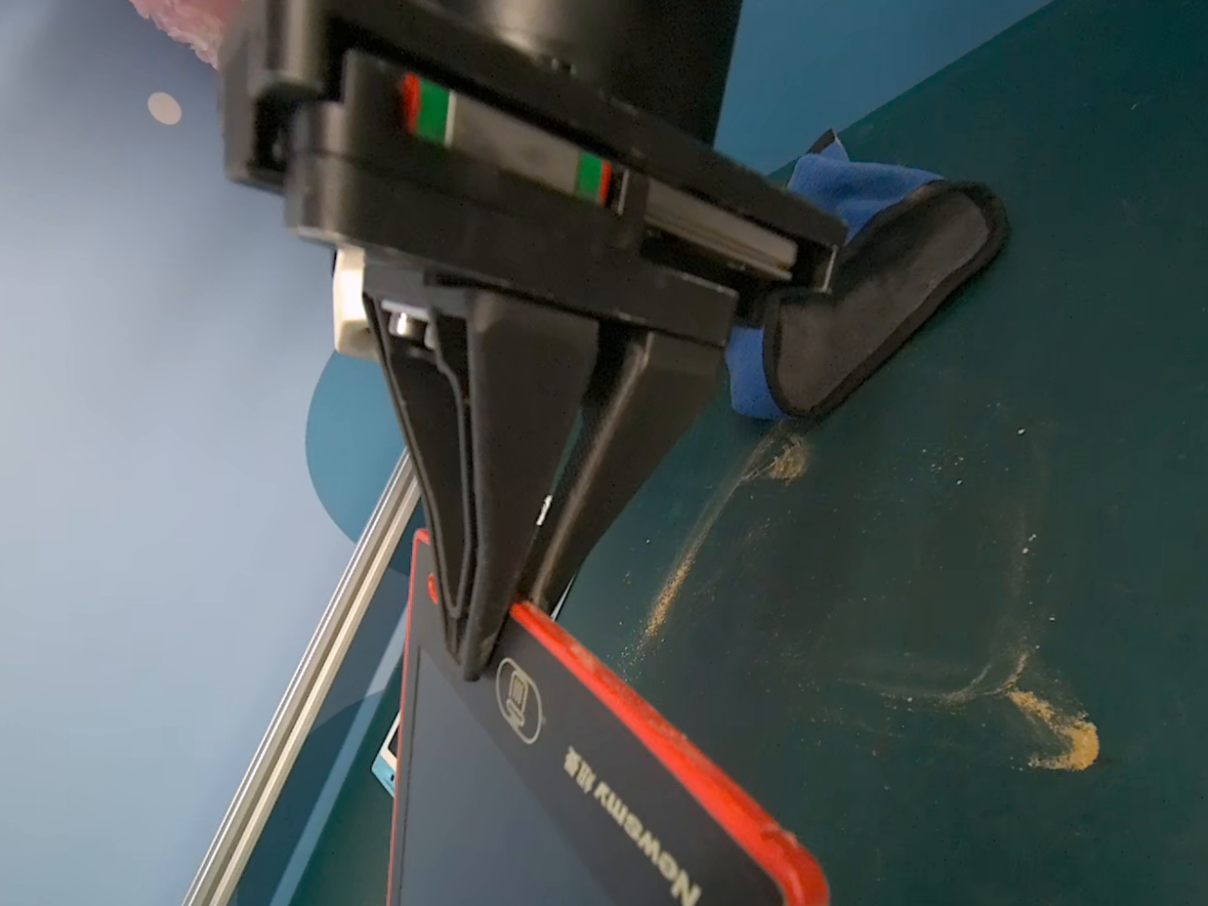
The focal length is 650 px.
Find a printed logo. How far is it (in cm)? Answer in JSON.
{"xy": [516, 688], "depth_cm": 12.9}
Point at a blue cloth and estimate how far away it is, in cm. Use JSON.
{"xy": [853, 188], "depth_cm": 37.0}
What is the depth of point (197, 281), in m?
0.58
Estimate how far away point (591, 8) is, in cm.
9.1
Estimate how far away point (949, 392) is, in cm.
33.4
